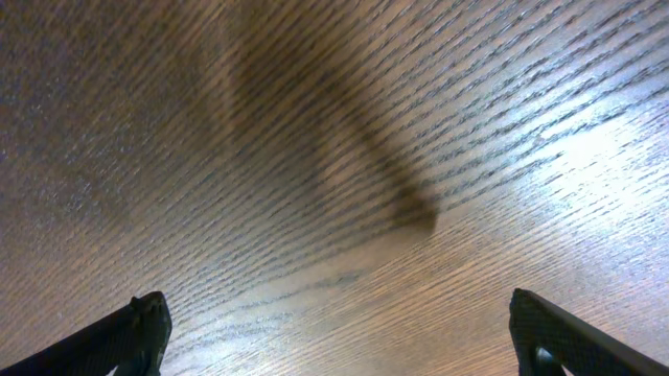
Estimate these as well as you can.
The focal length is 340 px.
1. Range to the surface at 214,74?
9.3 cm
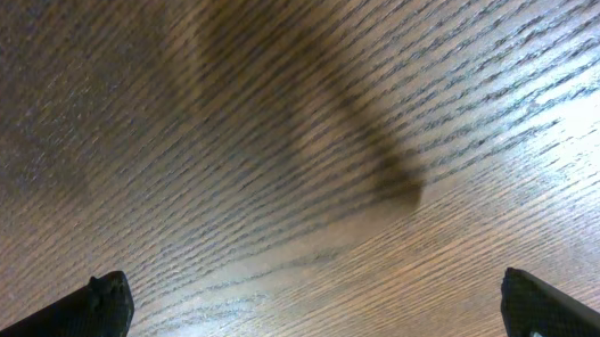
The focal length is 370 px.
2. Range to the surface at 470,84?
9.5 cm
